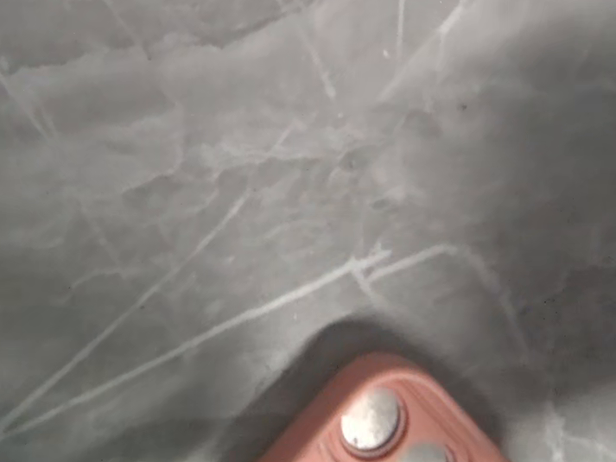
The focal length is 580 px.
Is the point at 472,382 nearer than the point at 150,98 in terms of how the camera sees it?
No

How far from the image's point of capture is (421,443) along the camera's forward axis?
13.6 centimetres

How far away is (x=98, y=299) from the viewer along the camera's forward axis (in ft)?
0.363

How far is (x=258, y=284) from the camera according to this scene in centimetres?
12.0

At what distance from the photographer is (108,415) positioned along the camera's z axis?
0.372ft

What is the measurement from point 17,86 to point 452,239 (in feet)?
0.312

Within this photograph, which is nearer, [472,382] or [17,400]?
[17,400]

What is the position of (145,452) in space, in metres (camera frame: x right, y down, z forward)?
(-0.034, 0.043, 0.117)

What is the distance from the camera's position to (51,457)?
0.363ft

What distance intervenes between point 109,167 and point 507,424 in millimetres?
106

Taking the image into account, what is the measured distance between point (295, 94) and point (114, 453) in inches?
3.07

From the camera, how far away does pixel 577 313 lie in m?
0.145

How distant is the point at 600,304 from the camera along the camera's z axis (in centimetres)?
14.7

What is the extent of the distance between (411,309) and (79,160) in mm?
77

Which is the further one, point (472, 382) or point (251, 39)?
point (472, 382)

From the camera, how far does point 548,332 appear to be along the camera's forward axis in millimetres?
143

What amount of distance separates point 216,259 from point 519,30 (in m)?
0.081

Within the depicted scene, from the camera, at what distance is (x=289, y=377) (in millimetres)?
125

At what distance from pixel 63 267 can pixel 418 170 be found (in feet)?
0.251

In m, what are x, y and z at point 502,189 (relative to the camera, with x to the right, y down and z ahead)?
(0.042, -0.009, 0.136)

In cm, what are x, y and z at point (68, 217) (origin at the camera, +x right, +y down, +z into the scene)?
(-4.7, -0.2, 10.7)
